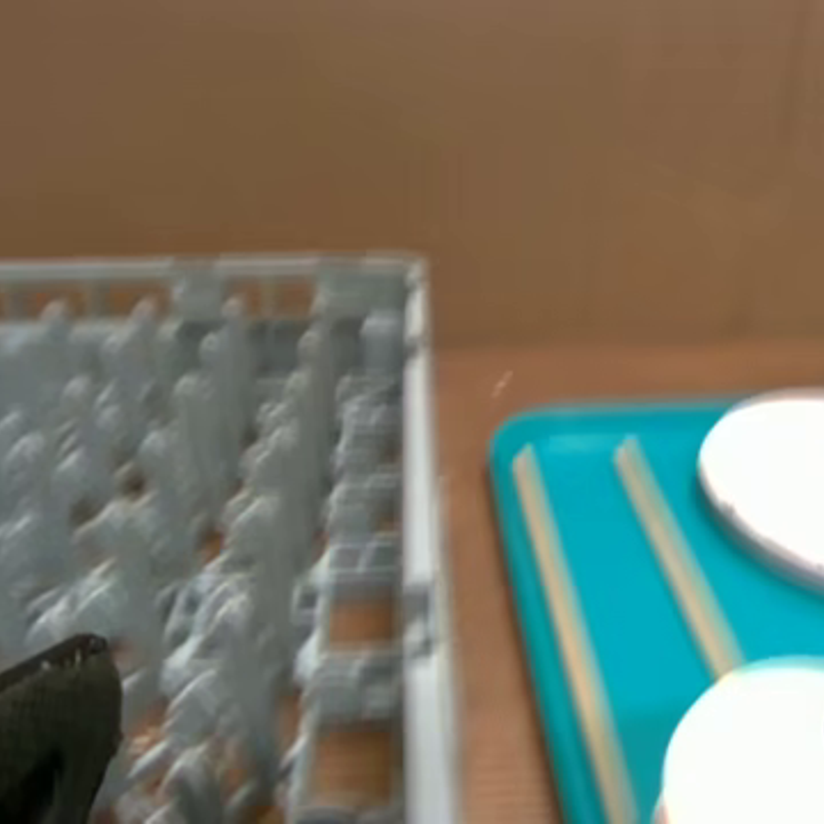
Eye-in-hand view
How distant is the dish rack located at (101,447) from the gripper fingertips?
approximately 37.3cm
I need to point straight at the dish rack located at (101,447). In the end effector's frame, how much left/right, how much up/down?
left by 20.6cm, down by 12.3cm
